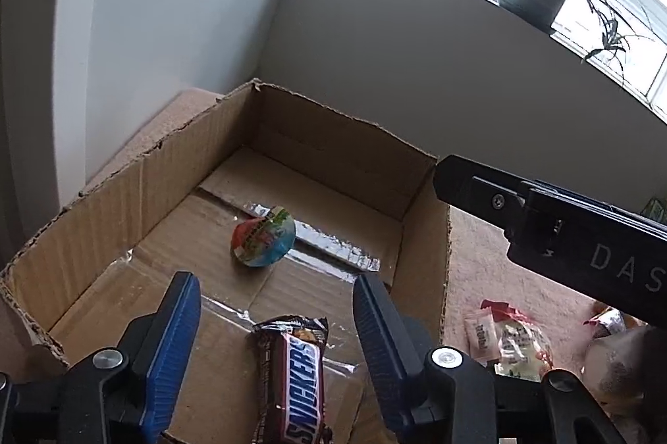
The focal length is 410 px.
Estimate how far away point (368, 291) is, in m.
0.10
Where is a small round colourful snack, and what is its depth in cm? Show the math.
Location: (263, 240)
Edges: (231, 254), (295, 227)
Apparent size = √((295 - 231)² + (254 - 227)²) = 69 px
Real size ≈ 4.3 cm
Depth = focal length · real size / apparent size = 410 · 4.3 / 69 = 25.6 cm
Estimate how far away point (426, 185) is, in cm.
30.3
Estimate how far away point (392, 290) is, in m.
0.26
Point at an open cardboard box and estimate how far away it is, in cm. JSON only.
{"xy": [126, 194], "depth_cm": 20.1}
